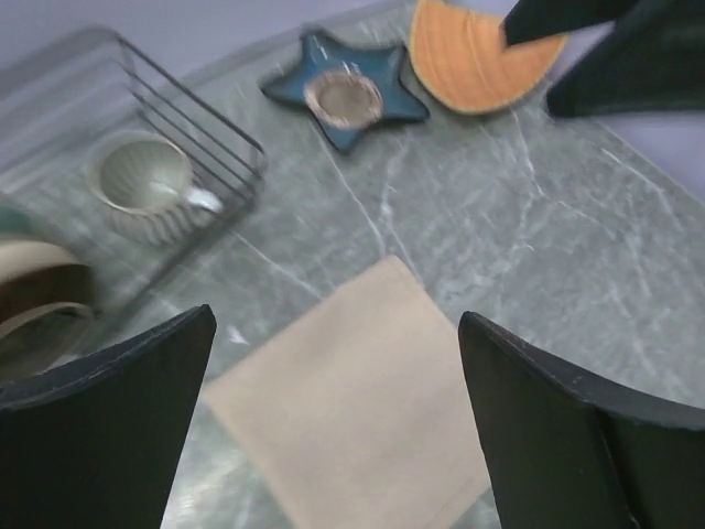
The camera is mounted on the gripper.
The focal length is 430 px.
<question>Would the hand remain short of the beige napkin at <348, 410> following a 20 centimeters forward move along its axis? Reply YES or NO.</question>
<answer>NO</answer>
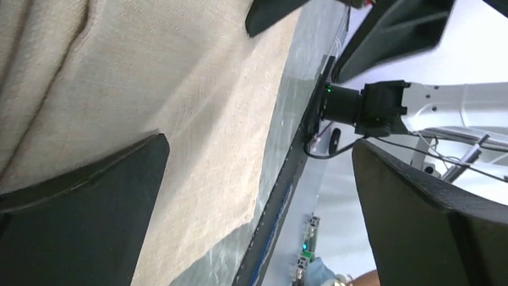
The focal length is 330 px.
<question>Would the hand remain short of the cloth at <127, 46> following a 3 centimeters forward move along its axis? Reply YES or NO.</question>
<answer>NO</answer>
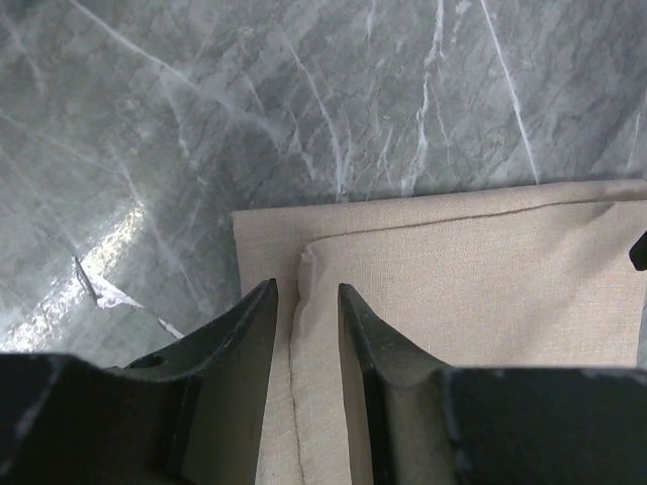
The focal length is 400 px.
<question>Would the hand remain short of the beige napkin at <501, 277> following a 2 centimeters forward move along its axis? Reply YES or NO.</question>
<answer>YES</answer>
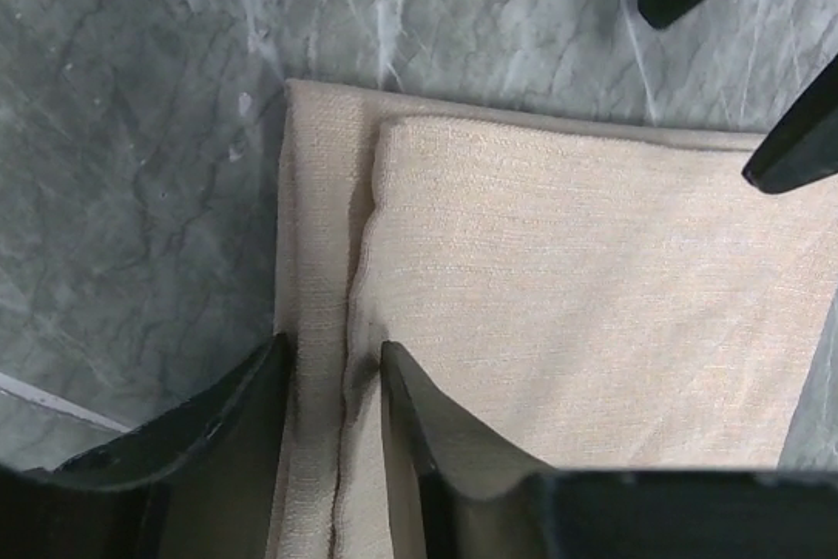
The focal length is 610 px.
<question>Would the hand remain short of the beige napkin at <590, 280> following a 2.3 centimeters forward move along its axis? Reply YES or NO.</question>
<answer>YES</answer>
